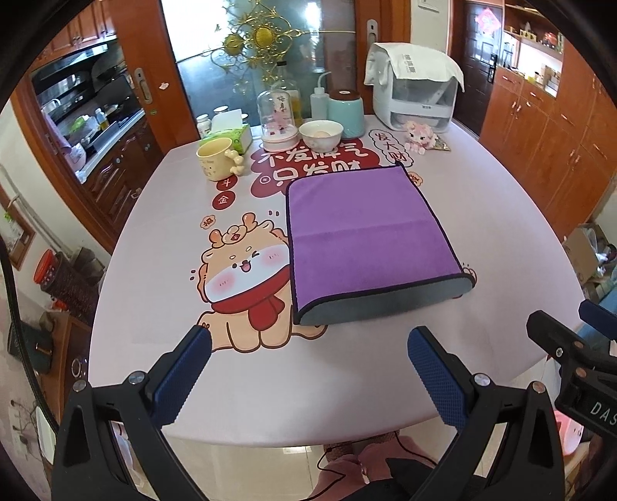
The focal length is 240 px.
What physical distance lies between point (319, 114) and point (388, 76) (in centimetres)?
25.0

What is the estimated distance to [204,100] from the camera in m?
0.636

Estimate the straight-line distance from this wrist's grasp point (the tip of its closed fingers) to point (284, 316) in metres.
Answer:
0.215

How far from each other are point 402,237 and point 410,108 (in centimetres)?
46.3

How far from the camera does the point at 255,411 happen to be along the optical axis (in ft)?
0.862

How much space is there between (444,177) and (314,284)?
433 mm

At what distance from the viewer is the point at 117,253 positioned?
0.448 meters

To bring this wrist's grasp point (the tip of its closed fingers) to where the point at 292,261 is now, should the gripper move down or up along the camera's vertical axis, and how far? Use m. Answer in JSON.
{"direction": "up", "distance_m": 0.034}

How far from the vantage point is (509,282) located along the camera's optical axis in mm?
324

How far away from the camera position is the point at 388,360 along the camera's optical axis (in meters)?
0.288

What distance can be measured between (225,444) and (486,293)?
0.469 metres

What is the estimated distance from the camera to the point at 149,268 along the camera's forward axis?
0.410 m

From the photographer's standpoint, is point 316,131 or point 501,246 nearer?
point 501,246

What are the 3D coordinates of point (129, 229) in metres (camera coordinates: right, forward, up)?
(-0.464, 0.490, 0.083)

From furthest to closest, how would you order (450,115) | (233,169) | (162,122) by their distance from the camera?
1. (162,122)
2. (450,115)
3. (233,169)

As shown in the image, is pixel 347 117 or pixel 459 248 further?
pixel 347 117

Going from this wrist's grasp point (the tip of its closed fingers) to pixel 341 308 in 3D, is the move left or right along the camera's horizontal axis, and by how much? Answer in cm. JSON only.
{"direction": "right", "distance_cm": 4.8}

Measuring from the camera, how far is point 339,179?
49.7cm

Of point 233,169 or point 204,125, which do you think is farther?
point 204,125

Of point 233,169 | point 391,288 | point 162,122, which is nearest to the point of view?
point 391,288

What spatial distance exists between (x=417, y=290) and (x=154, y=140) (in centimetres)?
223.6

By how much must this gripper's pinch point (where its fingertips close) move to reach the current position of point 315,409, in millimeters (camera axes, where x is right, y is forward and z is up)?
(11, 131, -156)

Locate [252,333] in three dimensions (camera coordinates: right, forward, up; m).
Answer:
(-0.079, 0.326, -0.105)

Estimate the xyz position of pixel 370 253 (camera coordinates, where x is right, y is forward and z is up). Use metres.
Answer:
(0.104, 0.382, 0.012)

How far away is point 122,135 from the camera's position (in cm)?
114.6

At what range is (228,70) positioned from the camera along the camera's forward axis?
57.4 cm

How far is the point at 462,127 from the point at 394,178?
2923 mm
